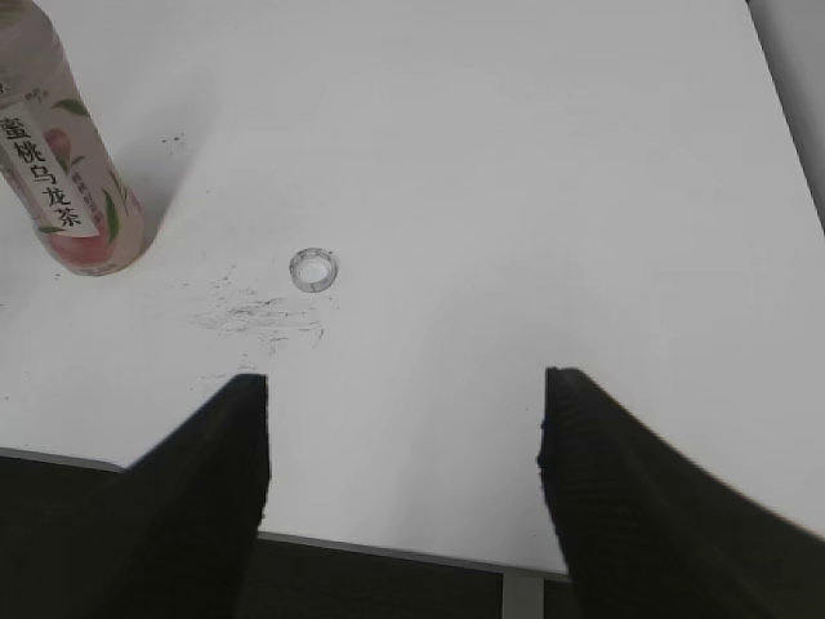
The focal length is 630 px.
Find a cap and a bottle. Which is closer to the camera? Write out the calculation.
Cap: pixel (315, 267), depth ≈ 43.7 cm
Bottle: pixel (66, 169), depth ≈ 36.3 cm
Compare the depths: 36.3 < 43.7
Answer: bottle
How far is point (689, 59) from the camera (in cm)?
57.6
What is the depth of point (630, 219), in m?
0.464
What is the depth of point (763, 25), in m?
0.632
